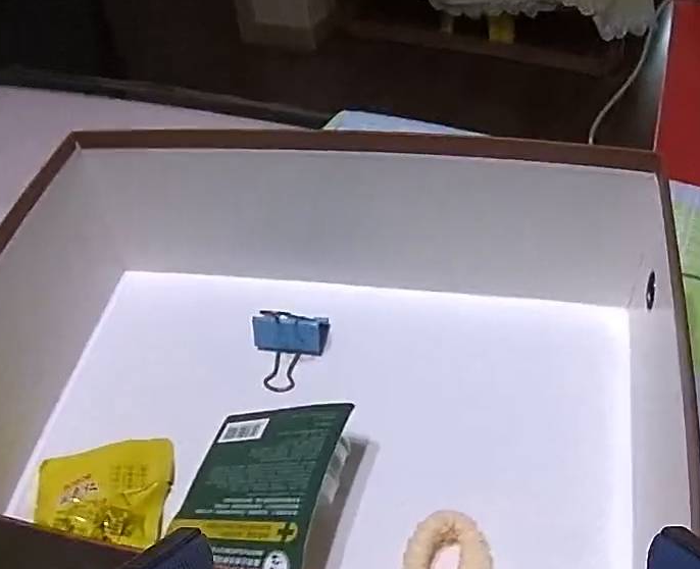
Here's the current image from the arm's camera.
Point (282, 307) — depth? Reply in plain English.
The camera sees point (282, 307) at a depth of 47.3 cm.
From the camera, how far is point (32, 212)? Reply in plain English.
Point (32, 212) has a depth from the camera of 40.3 cm.
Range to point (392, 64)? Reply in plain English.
The depth of point (392, 64) is 218.4 cm.
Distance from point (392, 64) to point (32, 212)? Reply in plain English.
The 3D distance between point (32, 212) and point (392, 64) comes to 190.3 cm.
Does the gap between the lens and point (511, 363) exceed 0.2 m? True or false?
true
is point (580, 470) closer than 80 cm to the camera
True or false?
true
